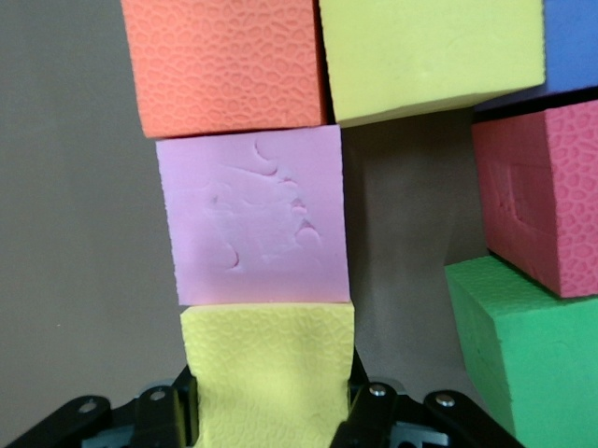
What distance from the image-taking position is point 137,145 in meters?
0.182

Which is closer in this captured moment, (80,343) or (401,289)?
(401,289)

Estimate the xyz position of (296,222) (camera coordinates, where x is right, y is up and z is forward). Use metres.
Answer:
(-0.002, 0.001, 0.122)

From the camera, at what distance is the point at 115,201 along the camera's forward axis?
19.0 centimetres

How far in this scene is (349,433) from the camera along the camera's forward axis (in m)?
0.087

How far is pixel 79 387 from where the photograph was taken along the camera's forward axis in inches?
8.61

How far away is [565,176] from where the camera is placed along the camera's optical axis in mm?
106

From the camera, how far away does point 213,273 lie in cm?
12.8

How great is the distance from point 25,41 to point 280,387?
0.664 ft

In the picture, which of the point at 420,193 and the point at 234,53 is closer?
the point at 234,53

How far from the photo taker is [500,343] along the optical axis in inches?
4.81

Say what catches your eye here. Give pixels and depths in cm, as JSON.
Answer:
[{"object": "yellow block", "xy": [267, 370], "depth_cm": 13.0}, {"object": "pink block", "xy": [252, 228], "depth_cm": 12.4}]

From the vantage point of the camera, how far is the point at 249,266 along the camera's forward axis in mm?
127

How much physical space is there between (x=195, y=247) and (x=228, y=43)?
68 millimetres

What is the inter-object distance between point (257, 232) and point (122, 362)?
14.8cm

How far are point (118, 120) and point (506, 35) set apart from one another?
0.558 ft

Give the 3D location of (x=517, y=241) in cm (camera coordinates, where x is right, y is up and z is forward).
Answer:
(8.4, -0.6, 13.9)

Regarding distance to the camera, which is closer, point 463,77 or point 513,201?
point 463,77
